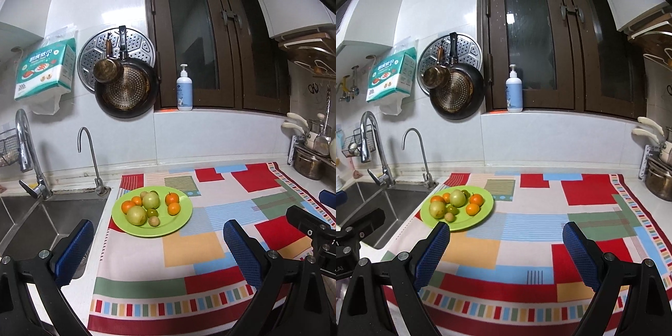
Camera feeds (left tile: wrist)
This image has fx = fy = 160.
<question>Give me the depth of the counter near (x=97, y=252). Report lengths in centimeters. Digits only.</question>
<answer>28.1</answer>
<question>Give me the depth of the sink near (x=38, y=221). Report lengths in centimeters. Digits only.</question>
<answer>40.2</answer>
<question>Give me the depth of pixel (x=252, y=245). Report lengths in centimeters. Digits only.</question>
<answer>7.3</answer>
<question>Give me the depth of the oranges near (x=174, y=209). Report lengths in centimeters. Digits only.</question>
<answer>39.8</answer>
<question>Give me the depth of the lime-green plate near (x=180, y=220). Report lengths in centimeters. Digits only.</question>
<answer>37.6</answer>
